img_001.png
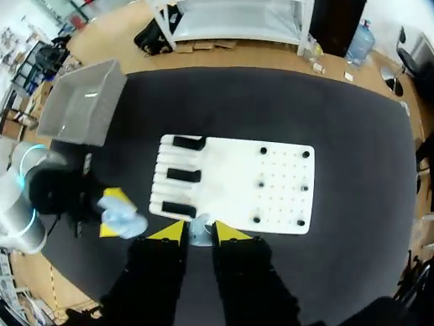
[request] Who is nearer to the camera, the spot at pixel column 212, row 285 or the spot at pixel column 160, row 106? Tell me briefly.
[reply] It's the spot at pixel column 212, row 285.
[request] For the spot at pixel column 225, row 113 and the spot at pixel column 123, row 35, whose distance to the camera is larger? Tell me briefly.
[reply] The spot at pixel column 123, row 35.
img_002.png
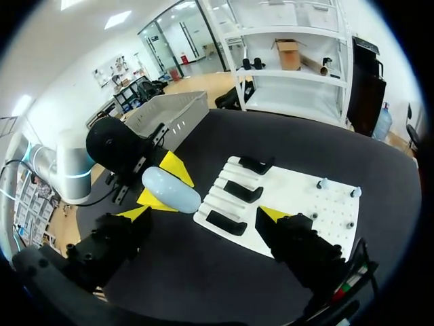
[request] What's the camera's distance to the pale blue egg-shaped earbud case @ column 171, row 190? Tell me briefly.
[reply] Looks like 4.2 in.
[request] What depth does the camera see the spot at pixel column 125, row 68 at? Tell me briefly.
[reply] I'd say 130.4 in.
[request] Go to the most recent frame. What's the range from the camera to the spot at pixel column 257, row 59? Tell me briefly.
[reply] I'd estimate 41.1 in.
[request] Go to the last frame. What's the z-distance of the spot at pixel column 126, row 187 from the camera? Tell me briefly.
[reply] Around 6.9 in.
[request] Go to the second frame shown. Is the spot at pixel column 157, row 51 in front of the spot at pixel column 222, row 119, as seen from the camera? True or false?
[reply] False
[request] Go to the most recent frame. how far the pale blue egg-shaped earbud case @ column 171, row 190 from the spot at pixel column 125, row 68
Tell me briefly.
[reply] It's about 197.8 in.
